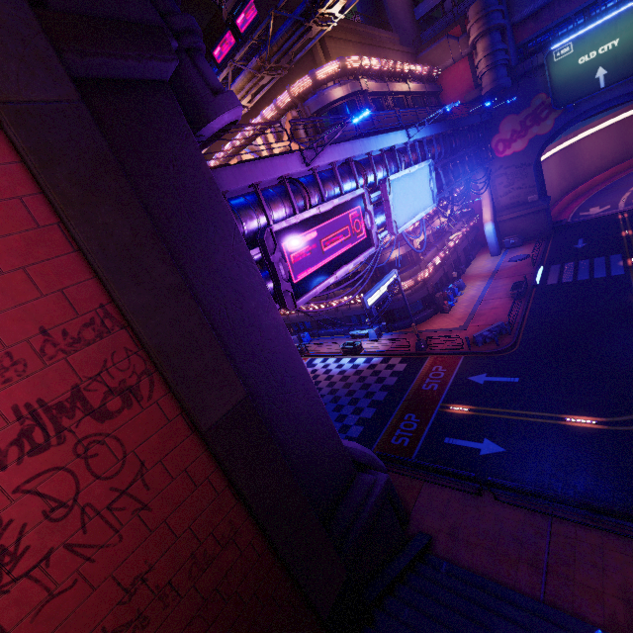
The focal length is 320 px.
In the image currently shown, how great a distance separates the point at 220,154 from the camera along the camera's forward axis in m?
33.1

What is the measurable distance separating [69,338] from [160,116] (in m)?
5.68

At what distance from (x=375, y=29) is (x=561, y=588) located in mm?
44554

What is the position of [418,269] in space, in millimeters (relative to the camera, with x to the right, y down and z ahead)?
(9688, -4446, 29953)

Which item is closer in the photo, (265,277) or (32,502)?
(32,502)

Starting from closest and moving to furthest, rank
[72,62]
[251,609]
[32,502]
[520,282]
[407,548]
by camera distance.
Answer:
[32,502] < [72,62] < [251,609] < [407,548] < [520,282]

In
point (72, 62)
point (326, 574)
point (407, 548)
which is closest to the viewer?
point (72, 62)

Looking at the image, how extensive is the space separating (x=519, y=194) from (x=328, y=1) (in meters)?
31.5

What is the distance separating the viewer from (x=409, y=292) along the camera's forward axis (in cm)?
3038

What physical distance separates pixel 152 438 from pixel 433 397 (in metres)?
18.6

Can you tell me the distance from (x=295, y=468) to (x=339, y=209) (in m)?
10.2

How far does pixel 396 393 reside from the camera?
22812 mm

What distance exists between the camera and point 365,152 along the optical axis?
1627 centimetres

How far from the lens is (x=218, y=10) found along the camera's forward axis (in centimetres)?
6462

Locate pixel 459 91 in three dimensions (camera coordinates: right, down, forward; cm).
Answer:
(1744, -2746, 3862)

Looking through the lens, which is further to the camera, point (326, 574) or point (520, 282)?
point (520, 282)

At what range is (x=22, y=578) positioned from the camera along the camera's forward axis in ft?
15.0

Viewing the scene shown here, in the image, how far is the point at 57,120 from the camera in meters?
5.16

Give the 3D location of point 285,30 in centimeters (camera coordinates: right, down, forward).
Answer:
(-199, -1828, 2020)

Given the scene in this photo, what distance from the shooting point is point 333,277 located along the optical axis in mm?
13359

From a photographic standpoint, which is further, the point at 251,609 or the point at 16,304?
the point at 251,609

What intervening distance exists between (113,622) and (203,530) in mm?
1763

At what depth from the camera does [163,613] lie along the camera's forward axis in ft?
19.1
